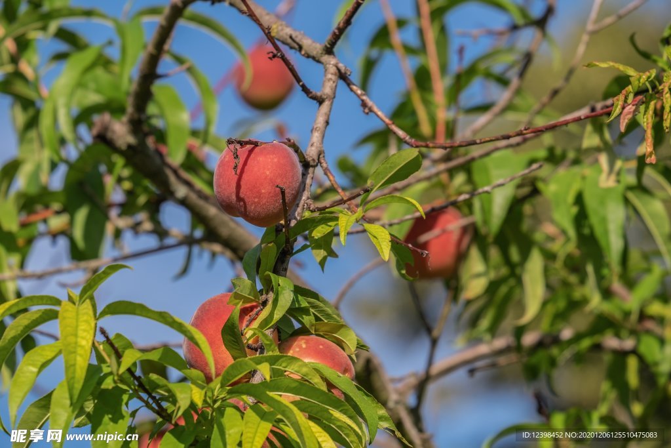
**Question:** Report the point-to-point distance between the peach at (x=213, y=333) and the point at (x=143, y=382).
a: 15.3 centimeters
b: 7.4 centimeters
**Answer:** b

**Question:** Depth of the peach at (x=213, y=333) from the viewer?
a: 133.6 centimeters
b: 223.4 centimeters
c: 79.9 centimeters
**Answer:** c

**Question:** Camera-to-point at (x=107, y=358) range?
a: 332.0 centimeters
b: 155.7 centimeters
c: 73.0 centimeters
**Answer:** c

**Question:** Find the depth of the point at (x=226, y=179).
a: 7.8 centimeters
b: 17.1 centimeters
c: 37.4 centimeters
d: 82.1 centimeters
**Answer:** d

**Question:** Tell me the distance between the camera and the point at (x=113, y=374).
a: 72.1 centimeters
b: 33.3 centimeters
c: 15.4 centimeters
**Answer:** a

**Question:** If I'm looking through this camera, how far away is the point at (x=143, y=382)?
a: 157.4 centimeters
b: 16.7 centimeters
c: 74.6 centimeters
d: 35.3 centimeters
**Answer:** c

